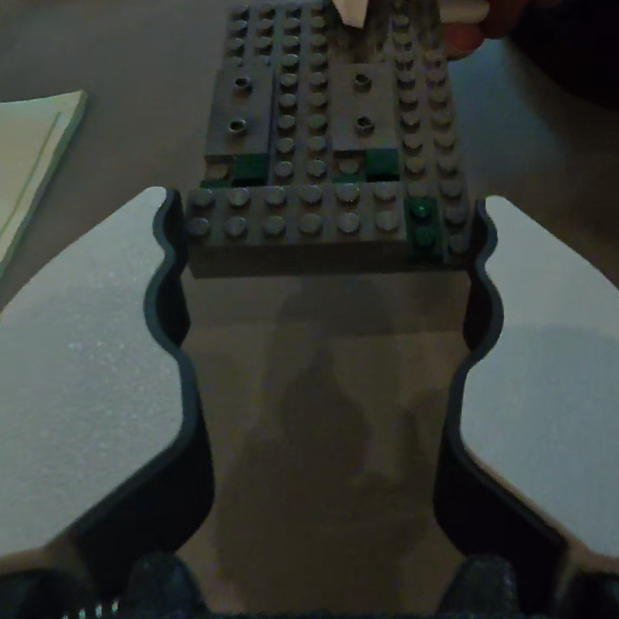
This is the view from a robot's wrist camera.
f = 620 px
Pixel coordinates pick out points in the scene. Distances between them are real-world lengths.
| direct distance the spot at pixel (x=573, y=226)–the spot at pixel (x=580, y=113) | 59 mm |
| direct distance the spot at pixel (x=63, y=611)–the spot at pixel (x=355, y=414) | 163 mm |
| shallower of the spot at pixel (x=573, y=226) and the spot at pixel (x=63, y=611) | the spot at pixel (x=63, y=611) |
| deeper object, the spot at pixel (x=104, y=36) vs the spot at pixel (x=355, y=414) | the spot at pixel (x=104, y=36) |
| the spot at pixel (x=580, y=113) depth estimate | 255 mm |
